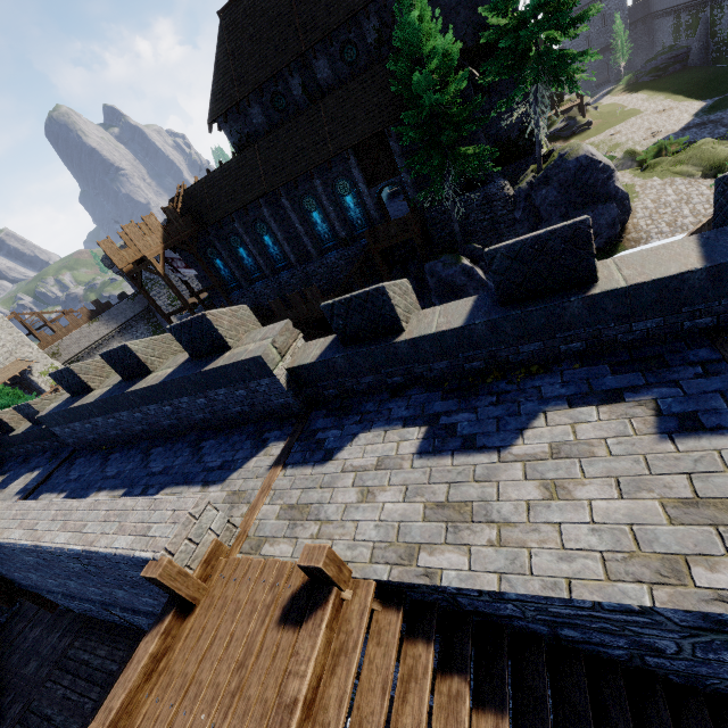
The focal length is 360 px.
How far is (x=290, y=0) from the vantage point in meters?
23.7

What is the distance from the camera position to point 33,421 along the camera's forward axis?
532 inches

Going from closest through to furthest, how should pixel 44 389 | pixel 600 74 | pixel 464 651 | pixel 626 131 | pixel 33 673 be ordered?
pixel 464 651 < pixel 33 673 < pixel 626 131 < pixel 44 389 < pixel 600 74

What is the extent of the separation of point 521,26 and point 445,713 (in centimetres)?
2381

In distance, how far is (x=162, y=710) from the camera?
4.04 meters

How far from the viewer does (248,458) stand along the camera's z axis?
7531 mm

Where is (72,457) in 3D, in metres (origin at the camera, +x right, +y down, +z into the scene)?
(-9.89, 3.18, 12.34)

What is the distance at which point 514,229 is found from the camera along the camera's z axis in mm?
23312

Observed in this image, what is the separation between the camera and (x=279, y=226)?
28.9 m

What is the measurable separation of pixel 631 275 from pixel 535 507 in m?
3.40

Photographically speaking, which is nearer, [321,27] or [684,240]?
[684,240]

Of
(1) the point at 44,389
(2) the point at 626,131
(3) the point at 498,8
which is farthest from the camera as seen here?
(1) the point at 44,389

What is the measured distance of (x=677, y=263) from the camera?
474 cm

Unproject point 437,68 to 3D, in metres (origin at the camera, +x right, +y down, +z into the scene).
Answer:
(3.58, -14.42, 17.78)

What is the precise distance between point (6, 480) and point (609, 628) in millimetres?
18691

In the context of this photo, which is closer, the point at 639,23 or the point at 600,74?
the point at 639,23

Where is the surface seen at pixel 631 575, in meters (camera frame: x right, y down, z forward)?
(2.43, 1.92, 3.31)

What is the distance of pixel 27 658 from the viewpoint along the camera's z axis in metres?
14.4

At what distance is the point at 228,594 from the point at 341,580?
1.74m

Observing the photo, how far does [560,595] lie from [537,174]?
74.9 ft

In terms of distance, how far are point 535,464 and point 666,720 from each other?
256 centimetres

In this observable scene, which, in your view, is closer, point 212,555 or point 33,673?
point 212,555

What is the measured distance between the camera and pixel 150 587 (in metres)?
5.83
